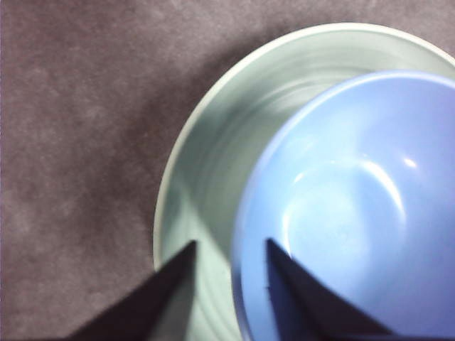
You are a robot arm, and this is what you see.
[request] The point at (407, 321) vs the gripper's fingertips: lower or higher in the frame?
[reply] lower
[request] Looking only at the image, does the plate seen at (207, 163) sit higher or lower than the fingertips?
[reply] higher
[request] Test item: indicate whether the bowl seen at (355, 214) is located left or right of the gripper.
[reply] right
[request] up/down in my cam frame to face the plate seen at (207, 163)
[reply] up
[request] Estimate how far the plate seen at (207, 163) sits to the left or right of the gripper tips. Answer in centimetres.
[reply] left: 1.3
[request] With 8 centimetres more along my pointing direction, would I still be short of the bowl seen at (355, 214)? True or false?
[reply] false
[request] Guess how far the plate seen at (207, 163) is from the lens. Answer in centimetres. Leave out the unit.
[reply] 15.1
